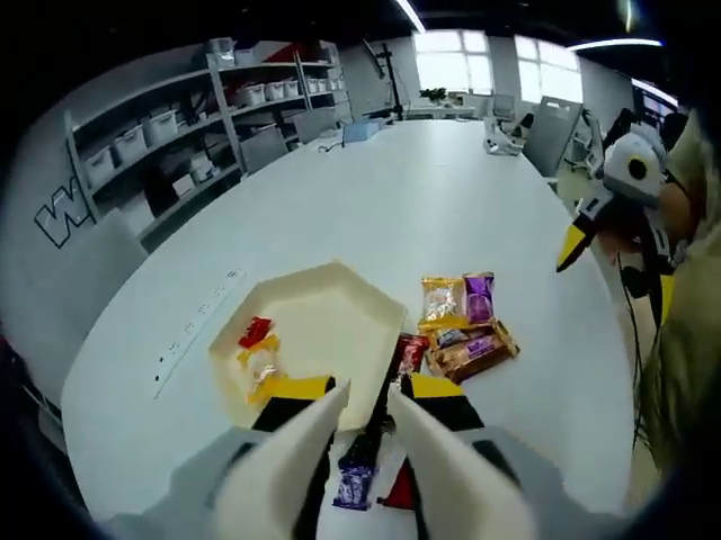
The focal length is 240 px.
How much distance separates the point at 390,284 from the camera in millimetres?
288

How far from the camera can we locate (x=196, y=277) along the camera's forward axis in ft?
1.299

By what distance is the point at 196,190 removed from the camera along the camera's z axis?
1.605 metres

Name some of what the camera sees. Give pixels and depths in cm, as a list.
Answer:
- container (339,305): 26.8 cm

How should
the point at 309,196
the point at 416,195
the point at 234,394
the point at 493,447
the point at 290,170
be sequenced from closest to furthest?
the point at 493,447 → the point at 234,394 → the point at 416,195 → the point at 309,196 → the point at 290,170

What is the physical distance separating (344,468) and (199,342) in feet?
0.843

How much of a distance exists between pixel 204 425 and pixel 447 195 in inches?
21.26

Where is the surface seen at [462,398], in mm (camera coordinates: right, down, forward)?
(37, 49, 76)

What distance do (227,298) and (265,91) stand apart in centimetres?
283.5

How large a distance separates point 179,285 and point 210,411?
323 millimetres

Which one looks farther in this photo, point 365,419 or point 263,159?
point 263,159

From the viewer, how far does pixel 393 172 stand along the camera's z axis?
23.07 inches

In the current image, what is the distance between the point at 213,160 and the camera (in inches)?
76.16

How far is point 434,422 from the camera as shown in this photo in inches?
2.36

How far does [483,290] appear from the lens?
230mm

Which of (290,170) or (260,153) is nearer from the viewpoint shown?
(290,170)

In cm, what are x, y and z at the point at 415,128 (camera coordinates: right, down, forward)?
(27.6, -78.3, 112.3)

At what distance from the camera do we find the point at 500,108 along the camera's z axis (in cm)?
308.2
